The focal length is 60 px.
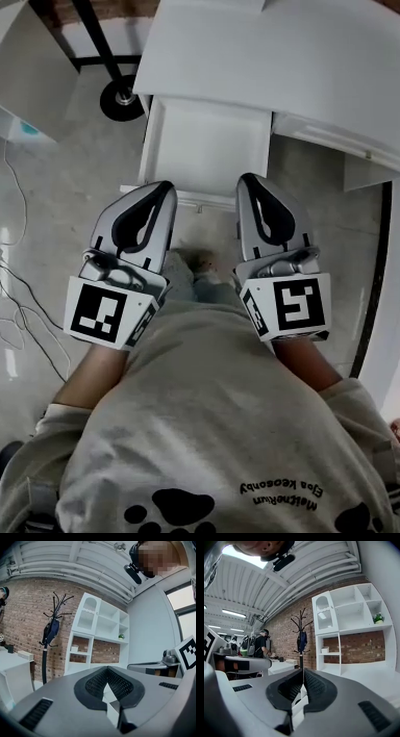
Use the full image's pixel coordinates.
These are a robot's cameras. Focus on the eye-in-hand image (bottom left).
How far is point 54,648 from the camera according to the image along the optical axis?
33.77 inches

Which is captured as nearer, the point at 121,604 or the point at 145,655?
the point at 145,655

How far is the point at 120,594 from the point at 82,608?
3.948 ft

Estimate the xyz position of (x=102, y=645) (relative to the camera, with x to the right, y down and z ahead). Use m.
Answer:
(0.087, 0.128, 1.164)

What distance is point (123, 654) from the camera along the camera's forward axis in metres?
1.103

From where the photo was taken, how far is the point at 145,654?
0.904 meters

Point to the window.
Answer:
(183,614)

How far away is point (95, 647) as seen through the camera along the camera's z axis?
1.104 meters

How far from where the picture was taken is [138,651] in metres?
1.071

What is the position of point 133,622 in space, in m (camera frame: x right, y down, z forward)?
(0.942, -0.455, 1.348)

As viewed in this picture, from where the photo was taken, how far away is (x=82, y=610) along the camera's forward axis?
756 millimetres

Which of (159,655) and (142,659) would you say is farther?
(142,659)

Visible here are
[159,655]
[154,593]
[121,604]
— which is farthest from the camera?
[121,604]

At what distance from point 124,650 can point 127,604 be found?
5.254 feet

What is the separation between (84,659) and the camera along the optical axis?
1.001m

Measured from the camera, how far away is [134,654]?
1.154 metres

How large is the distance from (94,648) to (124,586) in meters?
1.590

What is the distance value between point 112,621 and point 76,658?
0.896 meters
